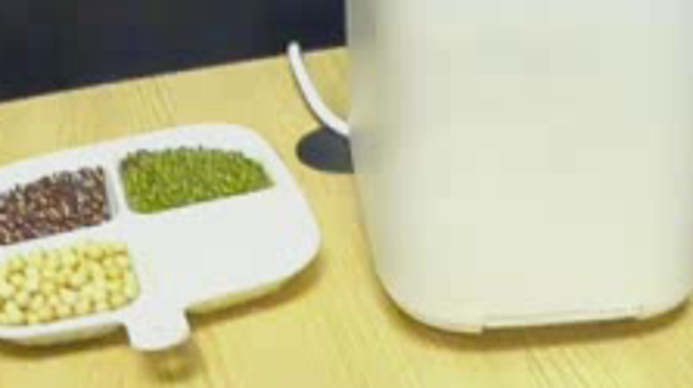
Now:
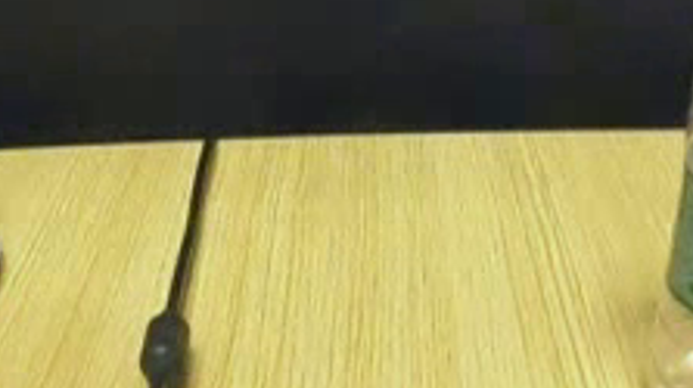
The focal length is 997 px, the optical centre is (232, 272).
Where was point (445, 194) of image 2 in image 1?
out of view
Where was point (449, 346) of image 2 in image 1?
out of view
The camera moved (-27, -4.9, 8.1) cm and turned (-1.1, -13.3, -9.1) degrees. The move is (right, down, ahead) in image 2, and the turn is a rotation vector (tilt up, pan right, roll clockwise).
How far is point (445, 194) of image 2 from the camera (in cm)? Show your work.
Match in image 1: out of view, so can't triangulate
Depth by eye ≈ 51.4 cm
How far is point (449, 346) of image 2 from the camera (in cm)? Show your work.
Match in image 1: out of view, so can't triangulate
Depth by eye ≈ 40.8 cm
